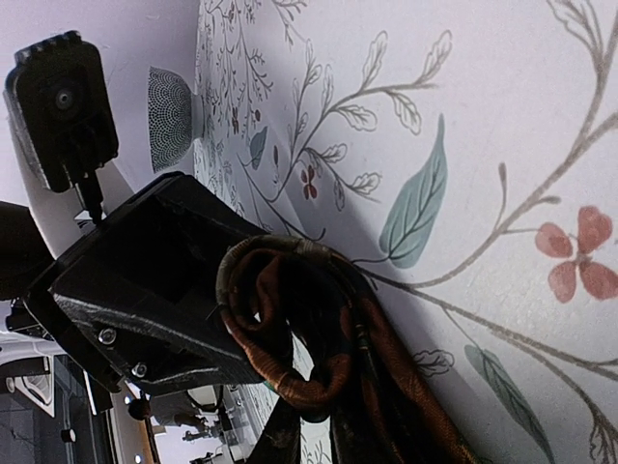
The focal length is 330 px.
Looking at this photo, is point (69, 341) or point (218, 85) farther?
point (218, 85)

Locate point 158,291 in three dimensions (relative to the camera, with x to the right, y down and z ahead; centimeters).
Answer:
(-6.9, 2.8, 13.7)

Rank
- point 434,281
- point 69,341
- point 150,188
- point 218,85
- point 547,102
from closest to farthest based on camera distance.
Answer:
point 547,102 → point 434,281 → point 69,341 → point 150,188 → point 218,85

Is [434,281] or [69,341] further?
[69,341]

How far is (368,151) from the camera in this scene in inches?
3.08

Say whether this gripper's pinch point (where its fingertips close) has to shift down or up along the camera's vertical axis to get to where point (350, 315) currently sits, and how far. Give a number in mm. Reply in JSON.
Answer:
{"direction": "up", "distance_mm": 30}

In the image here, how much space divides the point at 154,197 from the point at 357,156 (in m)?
0.094

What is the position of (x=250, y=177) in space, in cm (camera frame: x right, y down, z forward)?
(-3.3, -2.9, 17.8)

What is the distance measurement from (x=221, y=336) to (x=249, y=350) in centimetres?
1.0

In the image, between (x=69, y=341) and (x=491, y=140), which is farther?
(x=69, y=341)

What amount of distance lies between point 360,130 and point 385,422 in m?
0.069

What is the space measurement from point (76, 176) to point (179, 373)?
0.082 meters

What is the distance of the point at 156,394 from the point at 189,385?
0.026 m

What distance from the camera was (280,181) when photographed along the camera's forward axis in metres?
0.136

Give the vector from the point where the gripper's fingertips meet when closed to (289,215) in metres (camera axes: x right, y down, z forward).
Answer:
(-0.010, -0.058, 0.039)

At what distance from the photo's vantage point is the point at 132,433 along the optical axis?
3380 mm

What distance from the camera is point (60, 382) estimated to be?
3513 mm

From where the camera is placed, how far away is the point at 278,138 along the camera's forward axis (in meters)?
0.132

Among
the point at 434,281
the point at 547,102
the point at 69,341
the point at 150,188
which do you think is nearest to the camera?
the point at 547,102

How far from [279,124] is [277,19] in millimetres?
45

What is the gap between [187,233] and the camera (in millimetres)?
134

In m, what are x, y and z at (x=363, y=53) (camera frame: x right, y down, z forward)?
(0.013, -0.043, 0.072)

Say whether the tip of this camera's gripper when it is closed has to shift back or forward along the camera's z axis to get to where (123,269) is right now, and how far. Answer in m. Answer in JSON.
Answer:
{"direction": "forward", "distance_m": 0.028}

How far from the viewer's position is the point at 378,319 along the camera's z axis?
7.9 centimetres

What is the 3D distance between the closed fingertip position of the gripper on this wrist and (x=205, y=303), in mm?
78

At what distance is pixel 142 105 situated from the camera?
1.386ft

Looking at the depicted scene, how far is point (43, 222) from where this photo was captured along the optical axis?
109 millimetres
